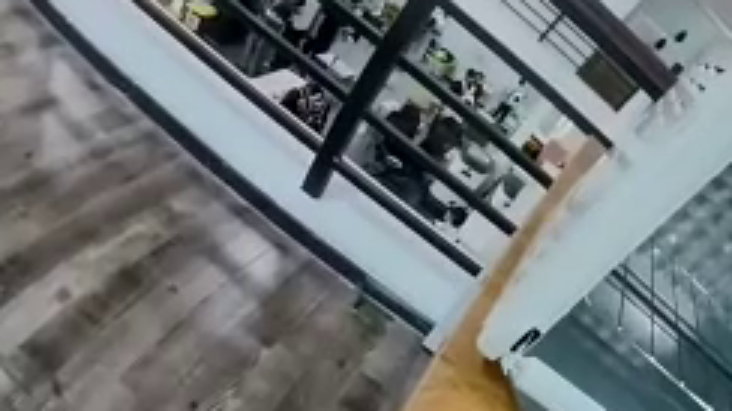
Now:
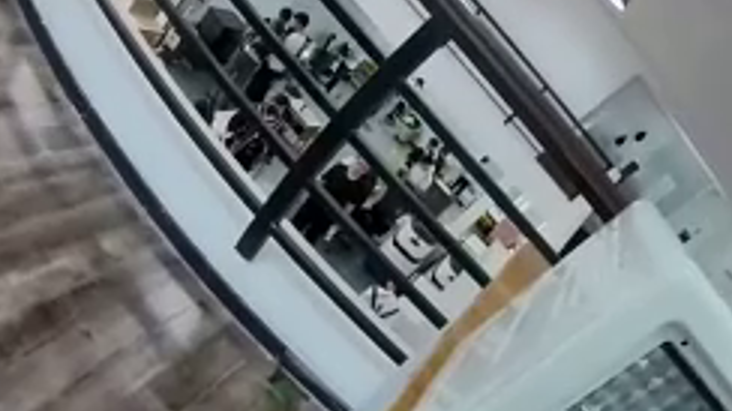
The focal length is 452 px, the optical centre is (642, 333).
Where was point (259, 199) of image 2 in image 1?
[317, 138]
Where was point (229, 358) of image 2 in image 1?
[312, 291]
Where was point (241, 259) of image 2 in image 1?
[309, 198]
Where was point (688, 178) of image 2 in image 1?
out of view
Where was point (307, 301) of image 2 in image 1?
[379, 229]
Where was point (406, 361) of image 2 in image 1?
[481, 271]
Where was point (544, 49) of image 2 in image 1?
out of view
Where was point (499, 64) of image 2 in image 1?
out of view
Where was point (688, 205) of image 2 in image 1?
out of view
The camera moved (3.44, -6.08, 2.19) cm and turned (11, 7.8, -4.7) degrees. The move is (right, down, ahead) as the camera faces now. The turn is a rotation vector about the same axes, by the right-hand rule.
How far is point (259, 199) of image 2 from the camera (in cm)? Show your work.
Match in image 1: (317, 138)
Lens distortion: too large to triangulate
Depth by eye ≈ 102.7 cm
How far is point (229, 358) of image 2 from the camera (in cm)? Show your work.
Match in image 1: (312, 291)
Lens distortion: too large to triangulate
Depth by eye ≈ 93.3 cm
